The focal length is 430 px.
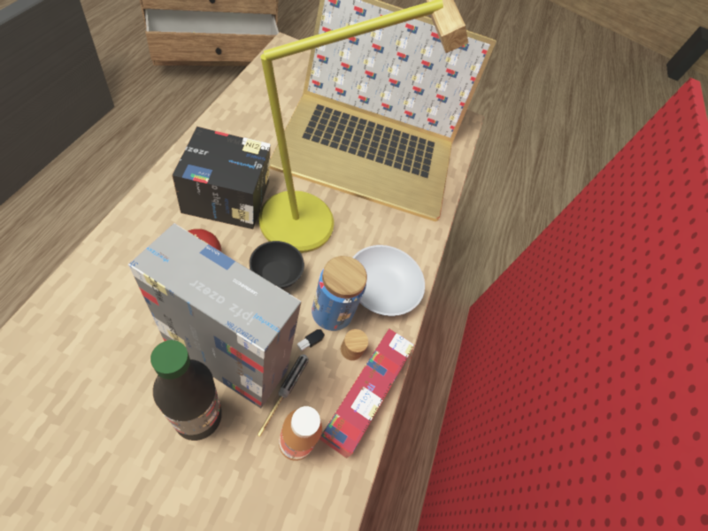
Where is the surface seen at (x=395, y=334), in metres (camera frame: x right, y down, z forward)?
(0.061, 0.102, 0.638)

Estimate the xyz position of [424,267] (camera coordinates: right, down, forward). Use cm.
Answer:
(12.4, 0.4, 76.1)

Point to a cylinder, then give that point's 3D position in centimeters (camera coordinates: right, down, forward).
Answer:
(354, 344), at (0.1, 11.4, 62.0)

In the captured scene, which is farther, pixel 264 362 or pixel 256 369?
pixel 256 369

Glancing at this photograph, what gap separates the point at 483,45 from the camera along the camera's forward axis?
0.81 metres

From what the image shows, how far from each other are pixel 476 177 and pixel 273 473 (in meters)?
1.81

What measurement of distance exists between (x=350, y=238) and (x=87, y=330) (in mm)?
422

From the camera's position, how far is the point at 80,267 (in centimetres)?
63.8

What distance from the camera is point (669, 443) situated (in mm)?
534

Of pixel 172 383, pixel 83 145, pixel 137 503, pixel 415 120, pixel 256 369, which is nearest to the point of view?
pixel 172 383

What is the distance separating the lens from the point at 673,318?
615 millimetres

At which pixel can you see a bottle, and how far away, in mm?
(185, 391), 413 mm

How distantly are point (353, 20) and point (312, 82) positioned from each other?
5.70 inches

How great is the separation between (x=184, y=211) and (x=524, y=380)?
800mm

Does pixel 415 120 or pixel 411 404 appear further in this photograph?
pixel 411 404

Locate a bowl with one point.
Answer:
(390,280)

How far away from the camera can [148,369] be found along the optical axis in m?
0.58

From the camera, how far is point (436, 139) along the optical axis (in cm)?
93.0

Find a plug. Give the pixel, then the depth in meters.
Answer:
(311,340), 0.637 meters

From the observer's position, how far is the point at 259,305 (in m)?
0.42

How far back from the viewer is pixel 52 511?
1.588 ft
